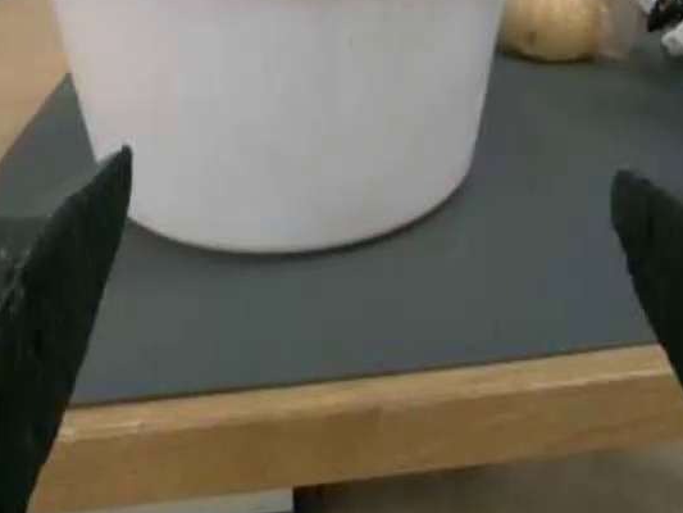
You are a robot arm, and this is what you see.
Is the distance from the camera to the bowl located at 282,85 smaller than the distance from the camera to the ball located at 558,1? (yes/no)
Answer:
Yes.
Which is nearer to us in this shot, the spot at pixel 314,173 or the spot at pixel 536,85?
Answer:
The spot at pixel 314,173.
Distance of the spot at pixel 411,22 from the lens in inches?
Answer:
8.3 inches.
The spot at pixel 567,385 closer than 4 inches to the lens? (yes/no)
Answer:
No.
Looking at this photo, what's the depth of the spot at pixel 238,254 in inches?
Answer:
9.8 inches.
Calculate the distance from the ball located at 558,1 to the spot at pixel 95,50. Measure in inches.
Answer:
12.1 inches.
